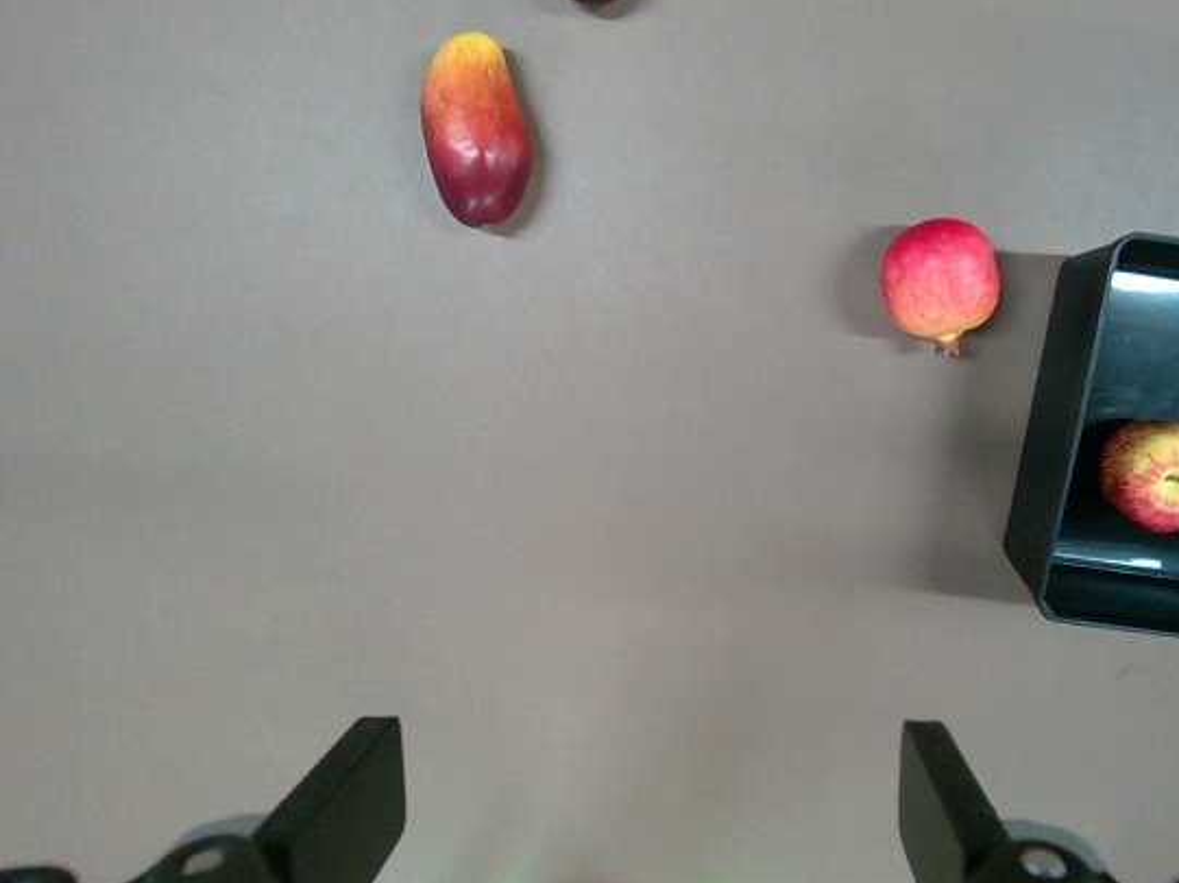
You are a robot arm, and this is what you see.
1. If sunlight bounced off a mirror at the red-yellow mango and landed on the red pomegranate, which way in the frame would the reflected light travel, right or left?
right
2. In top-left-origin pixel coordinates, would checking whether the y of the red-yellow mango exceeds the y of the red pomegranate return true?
no
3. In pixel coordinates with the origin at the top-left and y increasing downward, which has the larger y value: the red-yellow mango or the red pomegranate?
the red pomegranate
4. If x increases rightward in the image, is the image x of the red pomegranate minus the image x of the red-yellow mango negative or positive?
positive
